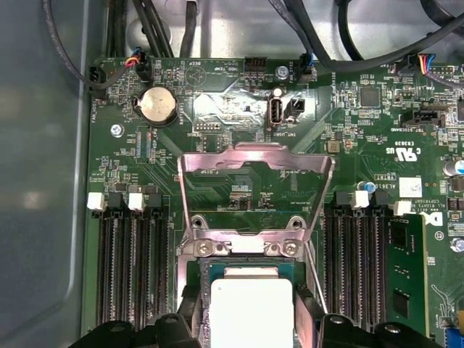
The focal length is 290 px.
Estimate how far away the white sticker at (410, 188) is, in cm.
15.9
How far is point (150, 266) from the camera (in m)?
0.157
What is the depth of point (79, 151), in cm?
15.6
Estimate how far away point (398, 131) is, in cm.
16.7
